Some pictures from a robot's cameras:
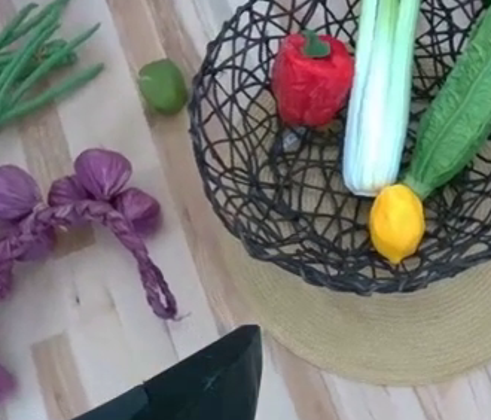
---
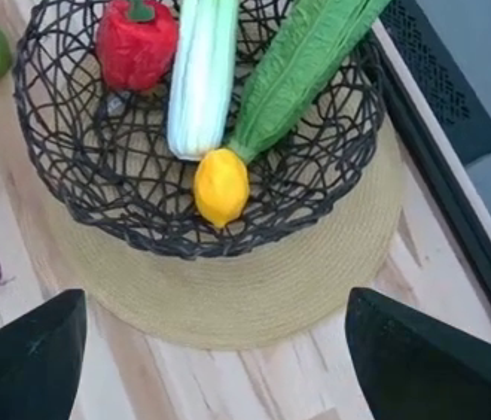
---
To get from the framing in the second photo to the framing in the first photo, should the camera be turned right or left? left
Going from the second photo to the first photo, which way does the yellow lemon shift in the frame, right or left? right
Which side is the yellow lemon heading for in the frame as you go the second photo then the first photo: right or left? right
